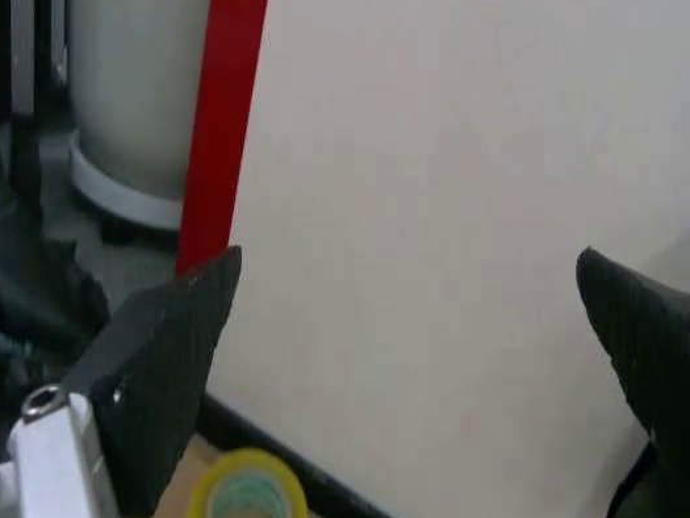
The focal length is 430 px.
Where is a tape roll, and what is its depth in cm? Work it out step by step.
Location: (249, 479)
Opposite edges: (188, 508), (301, 490)
Apparent span = √((301 - 188)² + (508 - 490)²) = 114 px
Actual span ≈ 11.6 cm
Depth = focal length × actual span / apparent span = 430 × 11.6 / 114 = 43.8 cm
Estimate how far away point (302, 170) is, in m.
0.478
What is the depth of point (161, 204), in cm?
82.9
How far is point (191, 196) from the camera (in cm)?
68.2
